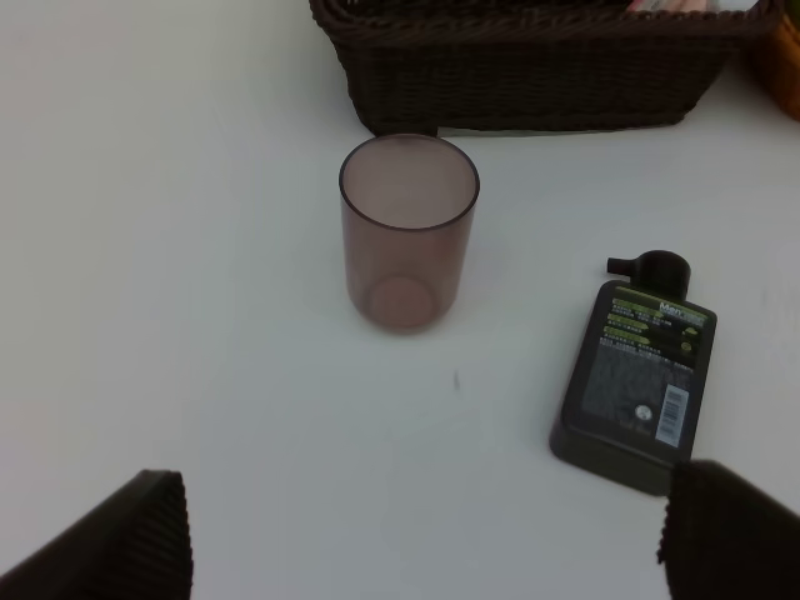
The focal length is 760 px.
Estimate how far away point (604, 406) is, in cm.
37.6
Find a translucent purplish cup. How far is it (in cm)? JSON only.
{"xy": [409, 231], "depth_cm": 35.3}
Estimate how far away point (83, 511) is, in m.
0.37
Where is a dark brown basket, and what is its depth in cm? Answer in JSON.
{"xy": [525, 75], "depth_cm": 48.2}
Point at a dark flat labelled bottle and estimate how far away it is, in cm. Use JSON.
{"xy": [638, 371], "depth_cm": 38.9}
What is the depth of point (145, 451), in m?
0.39
